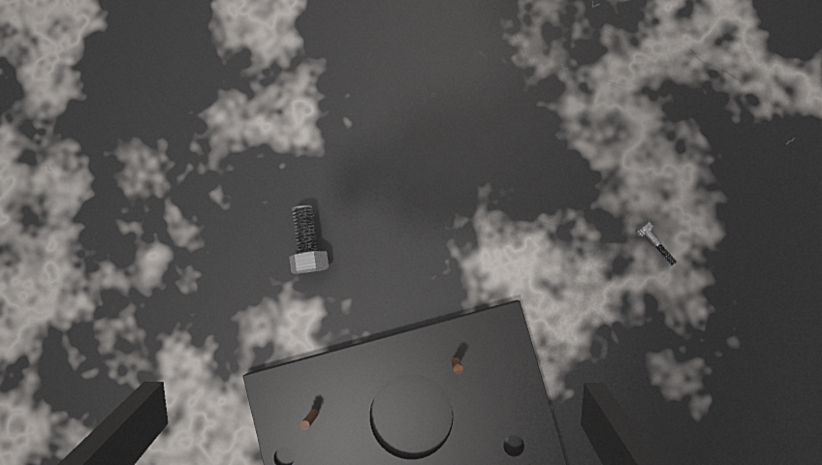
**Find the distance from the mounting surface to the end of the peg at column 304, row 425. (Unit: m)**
~0.02 m

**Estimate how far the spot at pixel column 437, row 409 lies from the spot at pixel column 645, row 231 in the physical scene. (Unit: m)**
~0.15 m

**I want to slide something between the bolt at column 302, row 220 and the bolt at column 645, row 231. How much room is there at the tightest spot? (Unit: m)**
~0.18 m

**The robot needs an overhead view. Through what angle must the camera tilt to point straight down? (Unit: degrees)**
~5°

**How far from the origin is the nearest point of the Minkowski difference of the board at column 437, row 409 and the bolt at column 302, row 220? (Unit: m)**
~0.05 m

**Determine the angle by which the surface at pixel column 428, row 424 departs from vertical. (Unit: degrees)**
~90°

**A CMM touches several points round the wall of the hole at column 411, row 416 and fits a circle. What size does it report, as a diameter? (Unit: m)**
~0.05 m

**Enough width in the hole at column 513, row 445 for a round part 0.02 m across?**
No

